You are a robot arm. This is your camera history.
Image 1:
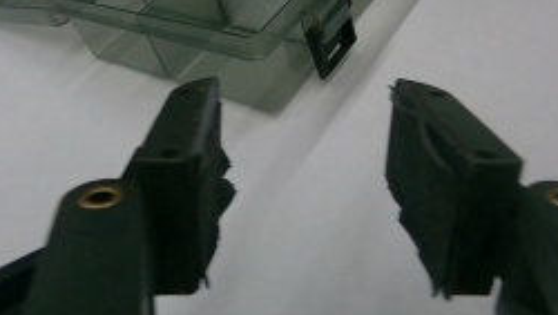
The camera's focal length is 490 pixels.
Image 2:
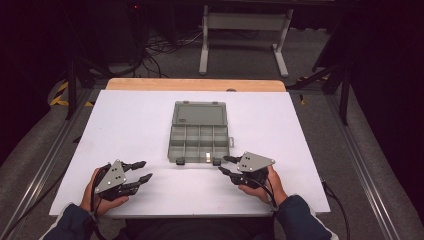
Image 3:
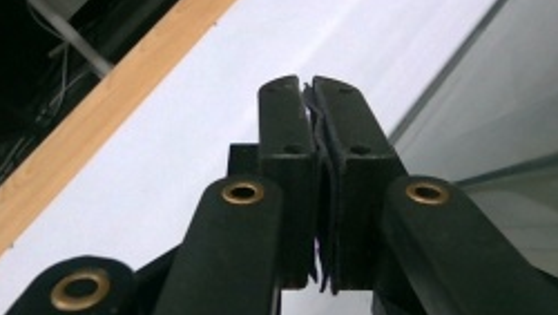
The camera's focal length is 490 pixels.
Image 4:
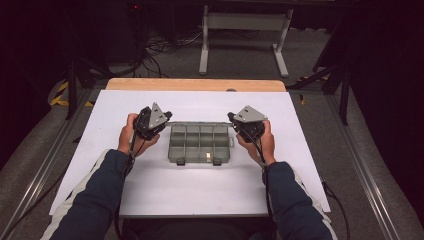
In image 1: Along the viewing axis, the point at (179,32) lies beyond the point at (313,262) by 3.3 centimetres.
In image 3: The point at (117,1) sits 193.0 centimetres from the camera.
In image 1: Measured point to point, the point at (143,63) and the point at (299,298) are 14.3 centimetres apart.
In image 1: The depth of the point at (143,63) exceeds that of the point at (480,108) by 5.2 centimetres.
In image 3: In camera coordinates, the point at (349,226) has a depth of 8.5 centimetres.
